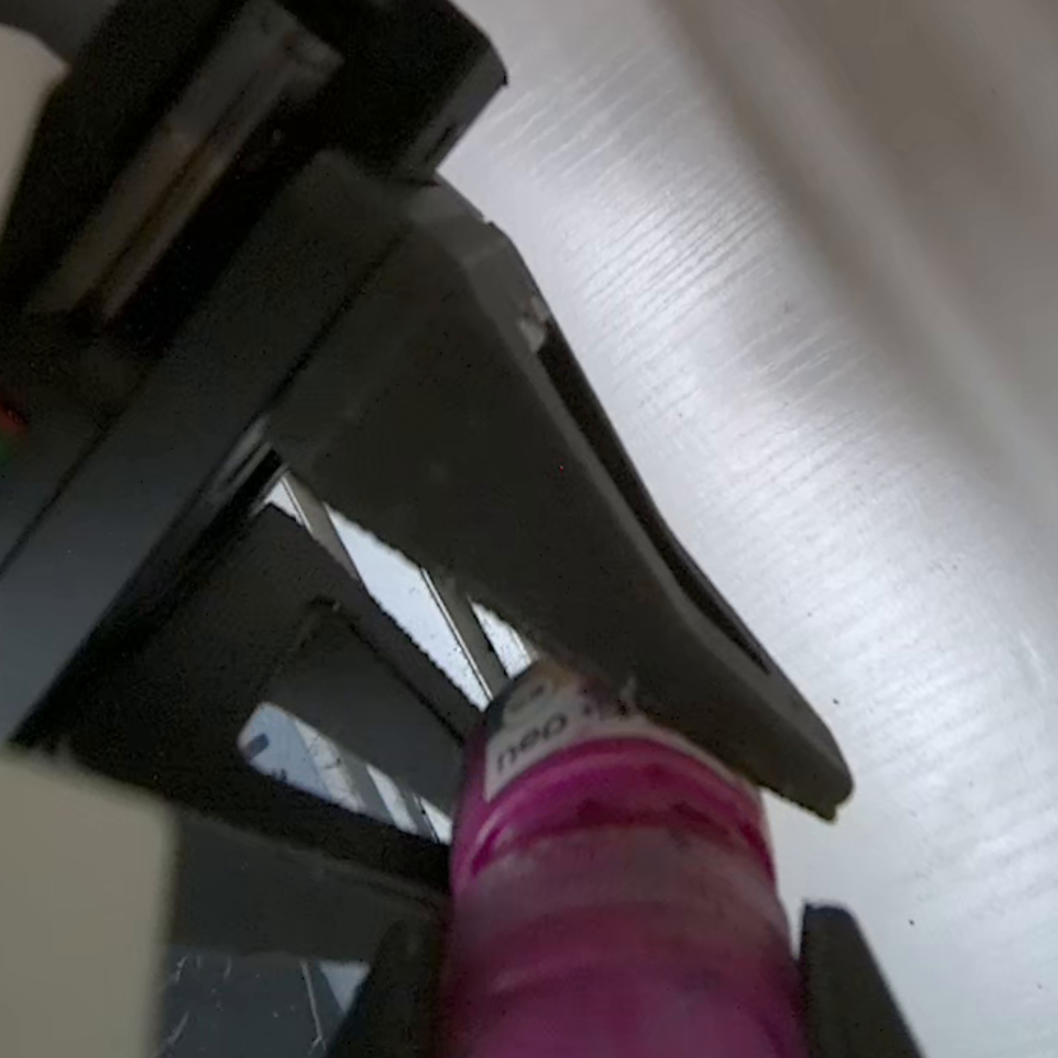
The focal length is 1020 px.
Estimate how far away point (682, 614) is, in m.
0.106
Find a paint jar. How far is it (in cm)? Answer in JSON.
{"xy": [623, 1057], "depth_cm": 8.0}
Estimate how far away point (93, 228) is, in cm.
8.7
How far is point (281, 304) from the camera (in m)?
0.084
